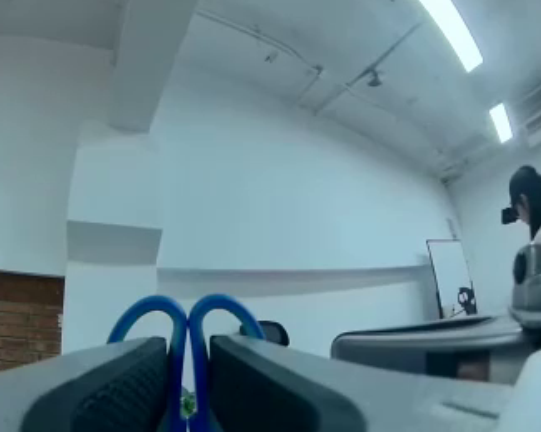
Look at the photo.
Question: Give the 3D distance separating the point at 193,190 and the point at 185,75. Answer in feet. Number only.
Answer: 3.3

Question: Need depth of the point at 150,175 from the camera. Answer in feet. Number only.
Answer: 3.4

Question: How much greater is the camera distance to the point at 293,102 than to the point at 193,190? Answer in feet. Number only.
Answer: 3.5

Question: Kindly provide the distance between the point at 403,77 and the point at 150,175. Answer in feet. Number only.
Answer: 8.8

